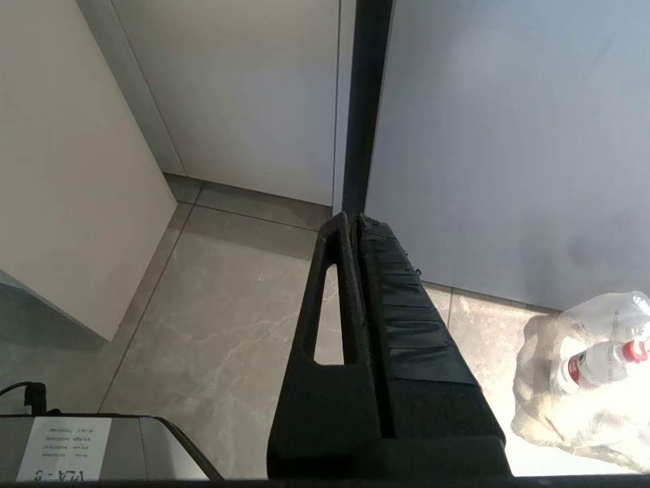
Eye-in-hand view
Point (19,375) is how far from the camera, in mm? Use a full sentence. Seen from the camera, point (19,375) lies at a depth of 819mm.
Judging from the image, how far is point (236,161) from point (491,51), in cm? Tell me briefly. Between point (236,161) and point (491,51), the distance is 54.6cm.
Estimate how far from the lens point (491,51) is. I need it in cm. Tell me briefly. Point (491,51) lies at roughly 41.5cm from the camera.
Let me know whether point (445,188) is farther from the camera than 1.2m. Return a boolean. False
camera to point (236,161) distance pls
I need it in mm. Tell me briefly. The range from the camera to point (236,161) is 849mm.
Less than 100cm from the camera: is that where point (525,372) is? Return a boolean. True
